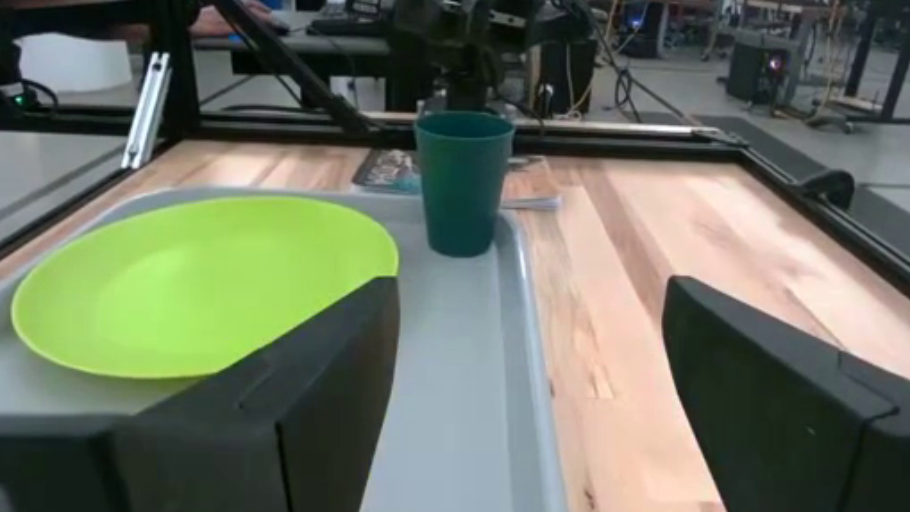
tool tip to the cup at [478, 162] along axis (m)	0.330
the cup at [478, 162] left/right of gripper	left
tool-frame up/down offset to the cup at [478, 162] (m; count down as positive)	0.070
